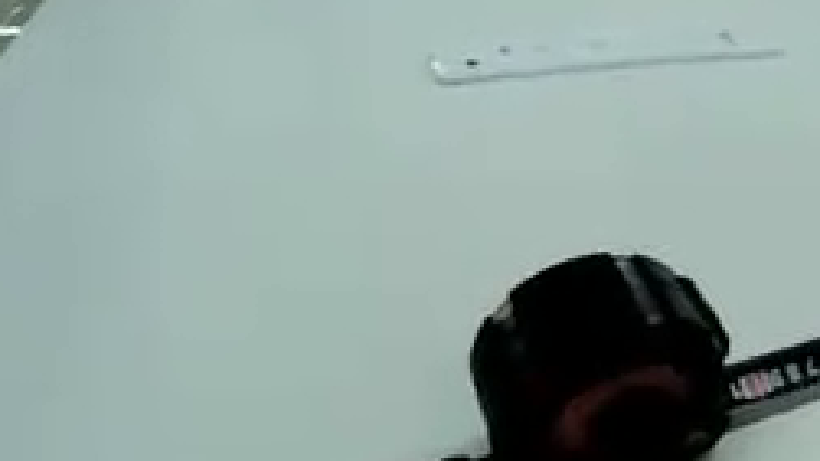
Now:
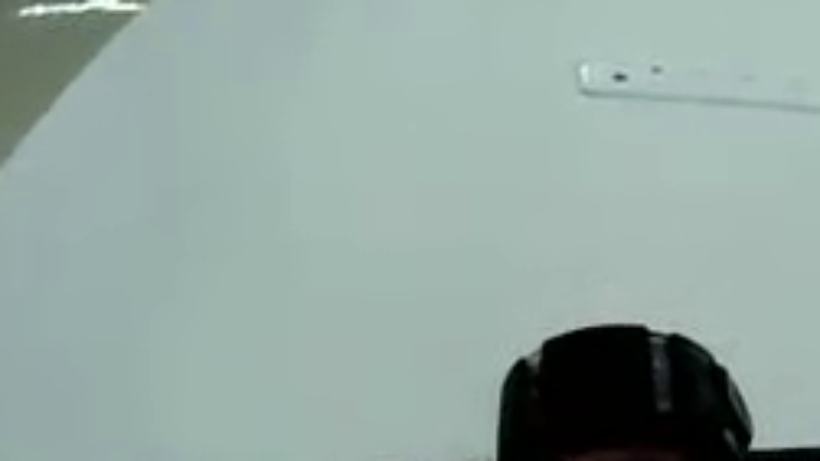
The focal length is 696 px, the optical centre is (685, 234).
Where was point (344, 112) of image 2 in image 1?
[207, 149]
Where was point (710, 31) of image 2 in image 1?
[544, 8]
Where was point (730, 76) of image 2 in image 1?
[575, 45]
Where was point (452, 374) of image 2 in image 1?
[395, 373]
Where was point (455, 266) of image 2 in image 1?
[364, 269]
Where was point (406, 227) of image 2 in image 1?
[303, 243]
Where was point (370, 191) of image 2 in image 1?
[255, 217]
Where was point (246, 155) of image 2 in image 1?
[118, 212]
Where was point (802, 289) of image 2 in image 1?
[706, 219]
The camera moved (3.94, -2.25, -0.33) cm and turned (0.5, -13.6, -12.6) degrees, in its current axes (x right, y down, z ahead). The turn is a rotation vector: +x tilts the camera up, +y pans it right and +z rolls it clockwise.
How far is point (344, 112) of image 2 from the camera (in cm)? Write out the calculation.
In image 1: (207, 149)
Lens distortion: too large to triangulate
Depth by eye ≈ 42.9 cm
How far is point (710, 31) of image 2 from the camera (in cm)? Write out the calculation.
In image 1: (544, 8)
Lens distortion: too large to triangulate
Depth by eye ≈ 61.7 cm
